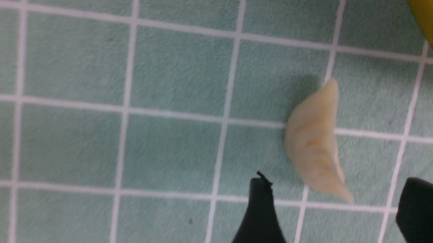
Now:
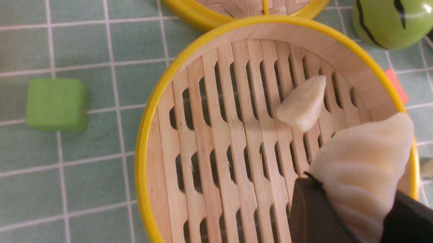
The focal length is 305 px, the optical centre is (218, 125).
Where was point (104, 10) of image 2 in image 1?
out of view
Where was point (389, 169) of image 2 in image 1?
moved
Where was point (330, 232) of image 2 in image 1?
on the gripper
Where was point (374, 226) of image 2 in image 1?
on the gripper
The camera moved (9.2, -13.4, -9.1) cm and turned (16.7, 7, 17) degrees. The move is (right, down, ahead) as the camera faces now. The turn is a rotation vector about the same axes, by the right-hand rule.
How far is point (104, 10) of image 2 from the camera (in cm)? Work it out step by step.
Same point in image 1: out of view, so can't triangulate
Depth by eye ≈ 28.1 cm
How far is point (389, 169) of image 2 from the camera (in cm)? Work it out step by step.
Same point in image 1: it moved, so can't triangulate
Depth by eye ≈ 9.8 cm
